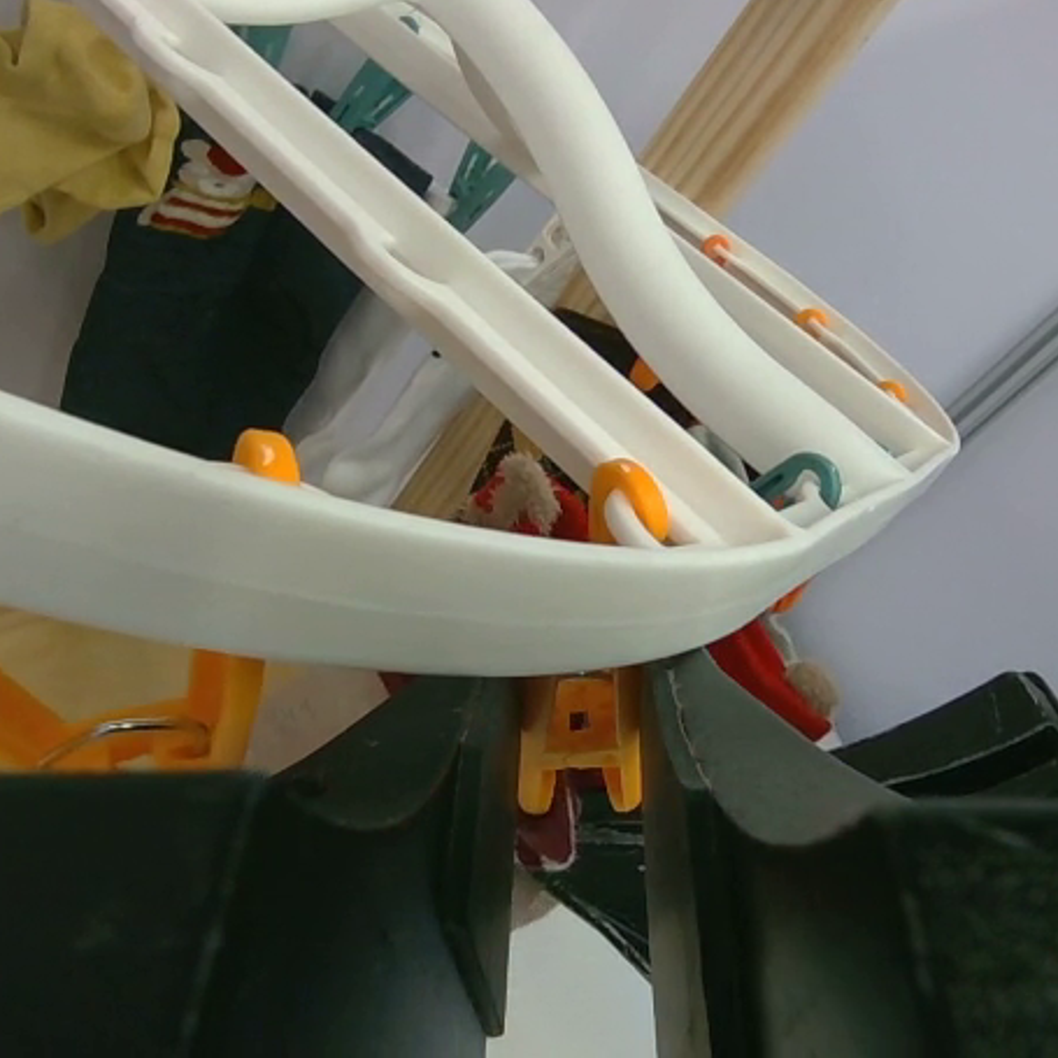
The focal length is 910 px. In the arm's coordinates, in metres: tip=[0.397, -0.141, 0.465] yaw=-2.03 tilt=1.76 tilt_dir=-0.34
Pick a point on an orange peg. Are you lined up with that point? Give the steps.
Orange peg: at (580, 733)
Spot straight below the gripper: (578, 618)
Offset right in the picture ≈ 0.002 m
Offset up in the picture ≈ -0.021 m
Picture right, in the arm's axes = (cos(yaw), sin(yaw)) = (cos(-2.03), sin(-2.03)) = (-0.443, -0.896)
Picture up, in the arm's axes = (-sin(yaw), cos(yaw)) = (0.896, -0.443)
Move = offset right × picture right + offset up × picture up = 0.002 × (-0.443, -0.896) + (-0.021) × (0.896, -0.443) = (-0.020, 0.008) m
Goal = tip + move = (0.397, -0.141) + (-0.020, 0.008) = (0.377, -0.133) m
Distance to move = √((-0.020)² + 0.008²) = 0.022 m
Lined up (within 0.02 m)? 0.022 ≥ 0.02, so no
